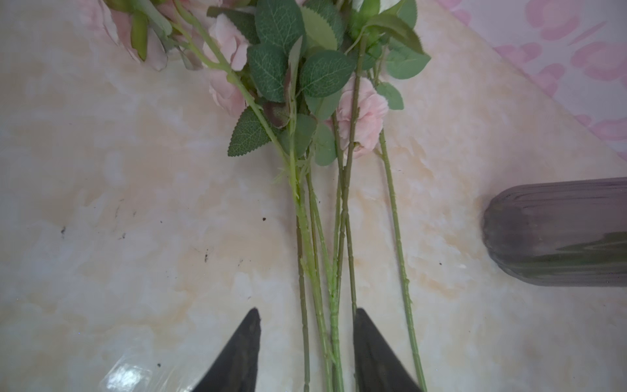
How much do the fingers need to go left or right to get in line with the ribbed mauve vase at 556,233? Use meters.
right 0.231

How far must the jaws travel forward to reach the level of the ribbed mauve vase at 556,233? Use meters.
0.100

